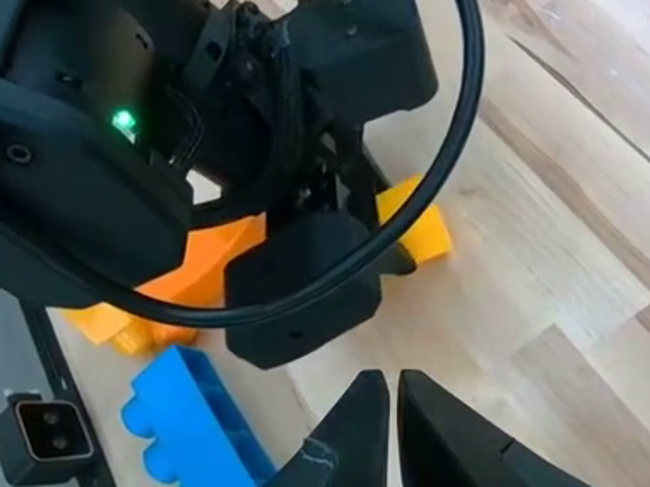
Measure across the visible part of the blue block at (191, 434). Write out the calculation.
Real size ~ 6.0 cm
Edges: (146, 462), (236, 407)
Size in pixels = sqrt((236 - 146)**2 + (462 - 407)**2) = 105 px
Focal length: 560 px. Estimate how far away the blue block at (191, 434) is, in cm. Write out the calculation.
Distance = focal length * real size / size in pixels = 560 * 6.0 / 105 = 32.0 cm
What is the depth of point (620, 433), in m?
0.26
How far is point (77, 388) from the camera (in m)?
0.39
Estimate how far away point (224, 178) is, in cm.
22.0
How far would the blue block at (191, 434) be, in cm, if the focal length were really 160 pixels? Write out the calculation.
Distance = focal length * real size / size in pixels = 160 * 6.0 / 105 = 9.1 cm
